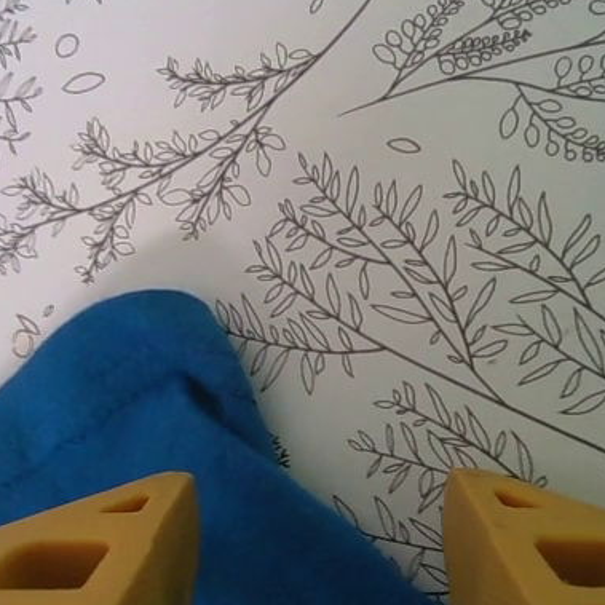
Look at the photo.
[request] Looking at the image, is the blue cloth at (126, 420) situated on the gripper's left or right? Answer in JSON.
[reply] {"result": "left"}
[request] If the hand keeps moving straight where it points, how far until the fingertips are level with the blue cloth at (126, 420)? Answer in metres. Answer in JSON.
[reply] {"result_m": 0.018}
